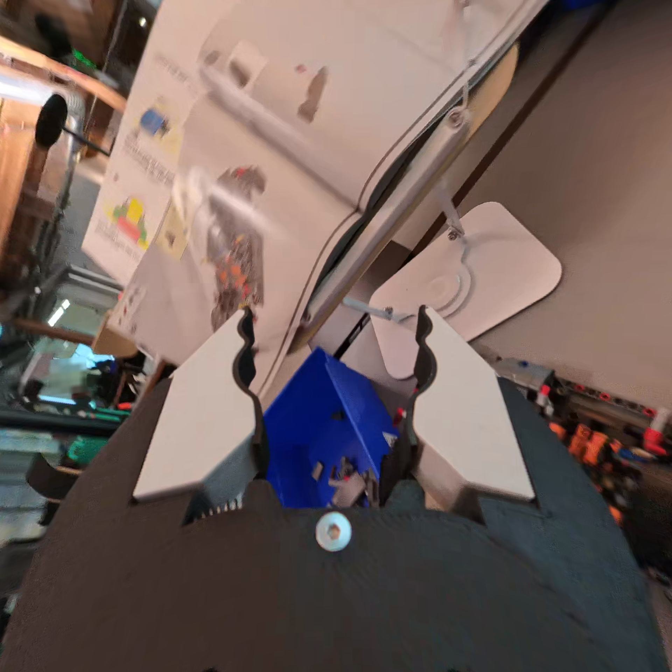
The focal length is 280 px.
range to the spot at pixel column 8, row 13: 343.6 cm
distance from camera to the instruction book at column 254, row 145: 25.3 cm
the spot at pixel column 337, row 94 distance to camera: 21.7 cm
